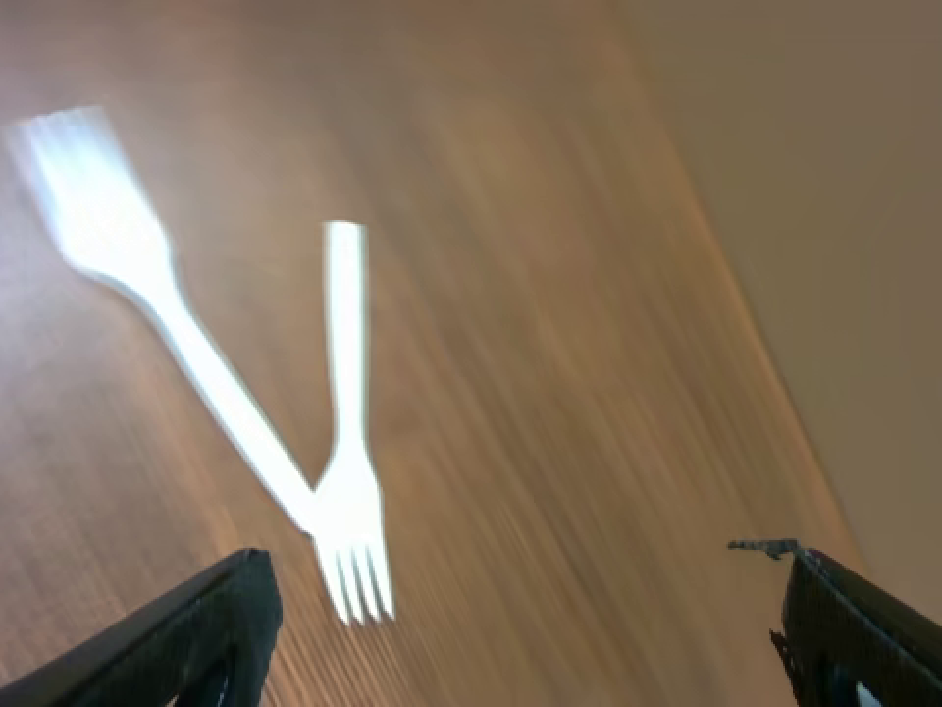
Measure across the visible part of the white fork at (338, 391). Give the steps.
Real size ≈ 16.2 cm
Opposite edges: (325, 231), (357, 618)
Size in the image = √((357 − 325)² + (618 − 231)²) = 388 px
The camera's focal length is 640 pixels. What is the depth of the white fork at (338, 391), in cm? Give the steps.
Depth = focal length × real size / size in the image = 640 × 16.2 / 388 = 26.7 cm
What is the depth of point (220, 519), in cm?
22.7
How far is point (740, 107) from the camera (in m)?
0.422
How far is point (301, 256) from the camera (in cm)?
26.9
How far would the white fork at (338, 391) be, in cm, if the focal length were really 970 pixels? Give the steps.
Depth = focal length × real size / size in the image = 970 × 16.2 / 388 = 40.5 cm
